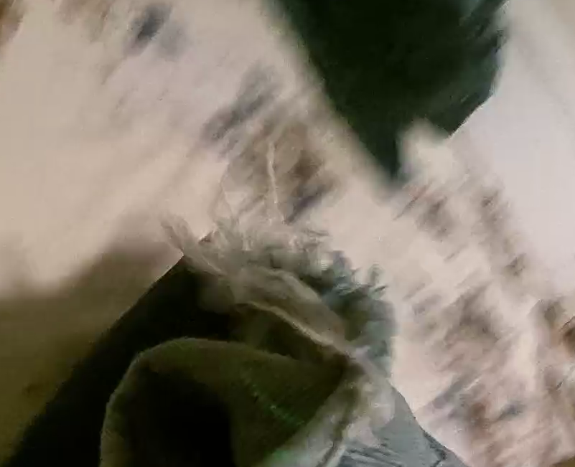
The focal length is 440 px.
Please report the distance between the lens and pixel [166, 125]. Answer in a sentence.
Pixel [166, 125] sits 42.8 centimetres from the camera.
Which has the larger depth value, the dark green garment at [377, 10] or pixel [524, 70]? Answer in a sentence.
Of the dark green garment at [377, 10] and pixel [524, 70], the camera is farther from pixel [524, 70].
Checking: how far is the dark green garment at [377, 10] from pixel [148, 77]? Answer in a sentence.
From the dark green garment at [377, 10] to pixel [148, 77] it is 38.2 centimetres.
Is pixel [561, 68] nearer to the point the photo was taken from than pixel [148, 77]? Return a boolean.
False
